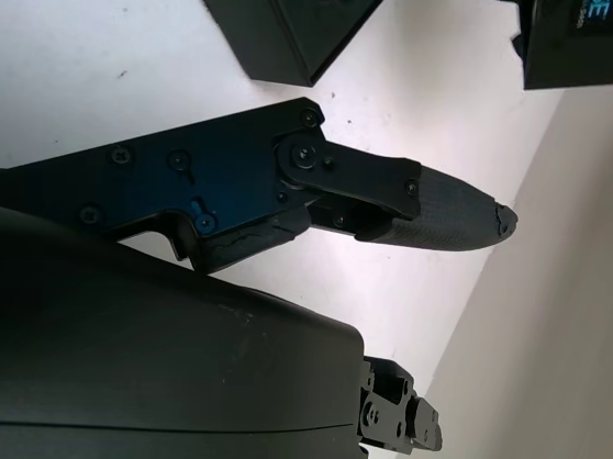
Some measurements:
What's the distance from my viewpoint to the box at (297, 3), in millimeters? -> 154 millimeters
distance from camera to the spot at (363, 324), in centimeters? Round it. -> 39 centimeters
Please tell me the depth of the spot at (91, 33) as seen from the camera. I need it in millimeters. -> 143 millimeters
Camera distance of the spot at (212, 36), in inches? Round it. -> 7 inches
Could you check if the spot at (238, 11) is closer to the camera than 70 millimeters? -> no
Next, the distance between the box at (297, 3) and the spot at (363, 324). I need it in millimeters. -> 297 millimeters
